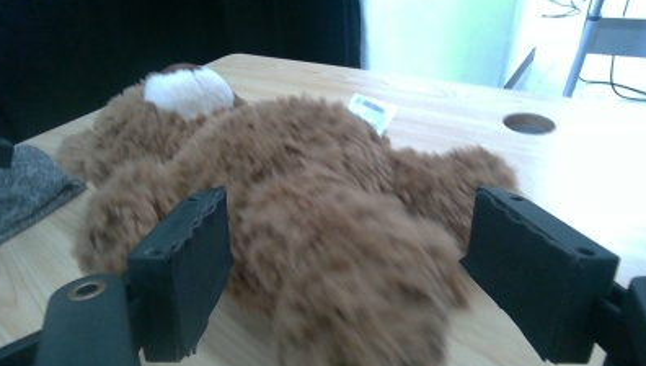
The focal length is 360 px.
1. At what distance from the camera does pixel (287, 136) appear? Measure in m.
0.172
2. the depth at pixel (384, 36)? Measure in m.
1.851
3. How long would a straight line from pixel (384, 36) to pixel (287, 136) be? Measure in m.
1.864
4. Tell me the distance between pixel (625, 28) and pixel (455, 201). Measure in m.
1.856
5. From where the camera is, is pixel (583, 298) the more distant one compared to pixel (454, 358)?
no
